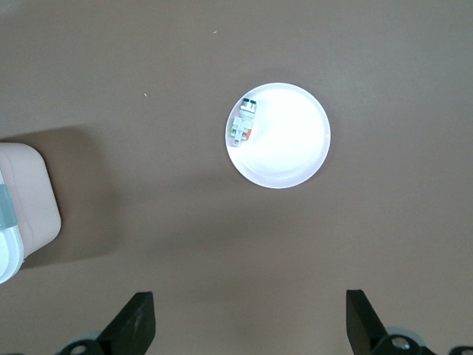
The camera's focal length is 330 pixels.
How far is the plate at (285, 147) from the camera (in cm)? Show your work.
Actual span ~ 18.7 cm
Opposite edges: (277, 83), (277, 188)
Apparent span = 188 - 83 = 105 px
Distance = focal length * actual span / apparent span = 330 * 18.7 / 105 = 58.8 cm
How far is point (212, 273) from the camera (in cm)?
64.2
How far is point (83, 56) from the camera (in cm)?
58.5
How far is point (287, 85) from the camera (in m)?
0.569
